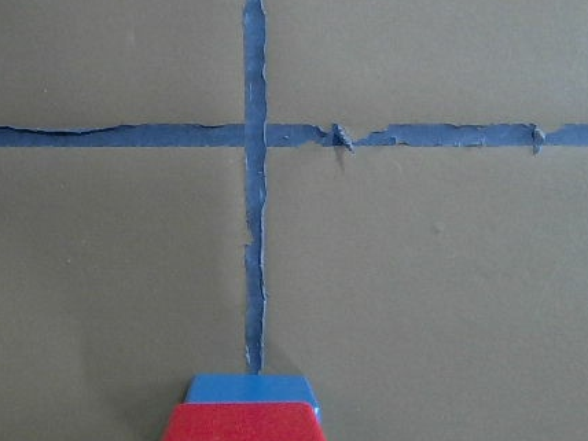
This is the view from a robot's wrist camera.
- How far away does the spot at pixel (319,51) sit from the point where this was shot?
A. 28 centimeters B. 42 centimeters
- A. 28 centimeters
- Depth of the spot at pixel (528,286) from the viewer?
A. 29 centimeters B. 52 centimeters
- A. 29 centimeters
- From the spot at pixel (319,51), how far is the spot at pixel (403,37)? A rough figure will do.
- 4 centimeters
